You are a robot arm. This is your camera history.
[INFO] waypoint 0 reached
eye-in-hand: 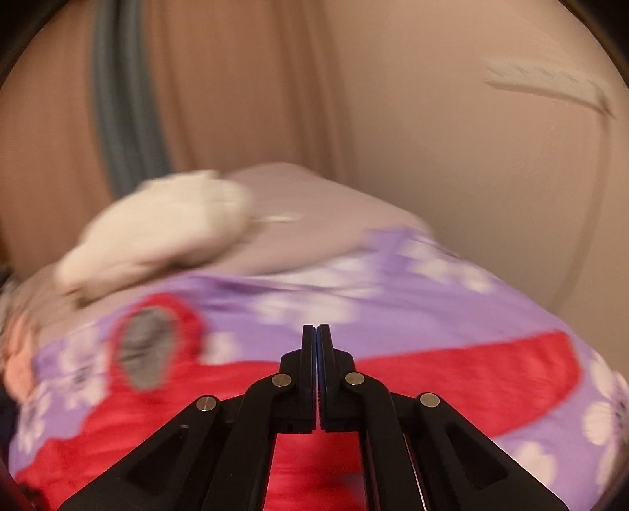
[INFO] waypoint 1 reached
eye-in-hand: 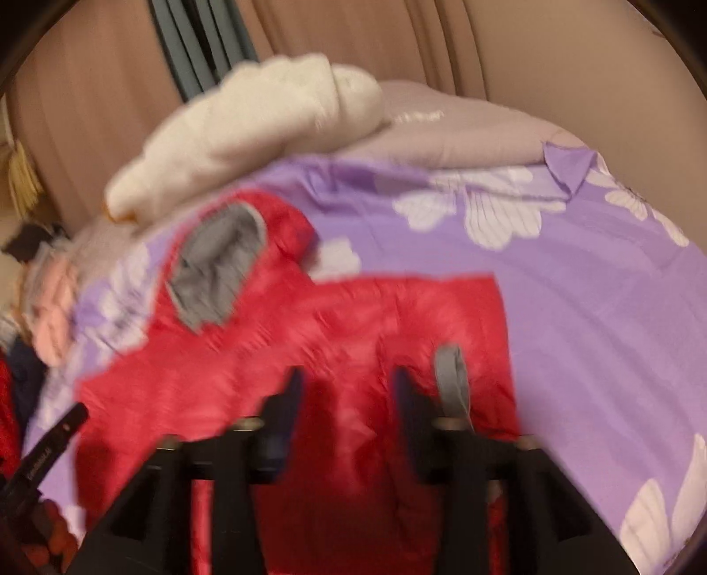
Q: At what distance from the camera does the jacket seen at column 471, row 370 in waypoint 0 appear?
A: 23.5 cm
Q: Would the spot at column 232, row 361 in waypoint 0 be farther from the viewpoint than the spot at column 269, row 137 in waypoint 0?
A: nope
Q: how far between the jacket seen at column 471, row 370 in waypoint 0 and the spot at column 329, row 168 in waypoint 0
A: 121.5 cm
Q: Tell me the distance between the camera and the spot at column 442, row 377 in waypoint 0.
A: 24.1 cm
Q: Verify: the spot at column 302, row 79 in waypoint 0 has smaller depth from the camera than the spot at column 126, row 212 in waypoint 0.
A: nope
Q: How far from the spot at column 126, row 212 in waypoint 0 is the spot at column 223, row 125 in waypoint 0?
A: 72.6 cm
